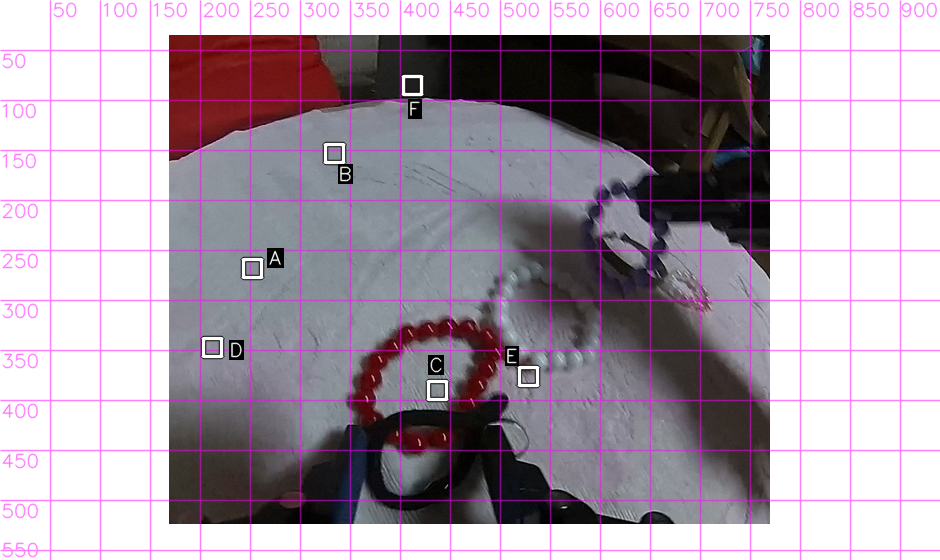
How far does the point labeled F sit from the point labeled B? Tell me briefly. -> About 77.2 centimetres, straight-line.
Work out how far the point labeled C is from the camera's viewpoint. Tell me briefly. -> The depth is 13.7 centimetres.
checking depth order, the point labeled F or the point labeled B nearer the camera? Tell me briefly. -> Going with the point labeled B.
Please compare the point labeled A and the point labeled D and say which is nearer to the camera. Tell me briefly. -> The point labeled D is nearer the lens.
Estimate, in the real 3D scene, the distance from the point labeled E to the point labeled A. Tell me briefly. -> roughly 16.2 centimetres
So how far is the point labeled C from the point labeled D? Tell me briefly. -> Somewhere around 11.0 centimetres.
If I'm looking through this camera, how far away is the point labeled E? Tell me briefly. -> It's roughly 15.1 centimetres from the lens.
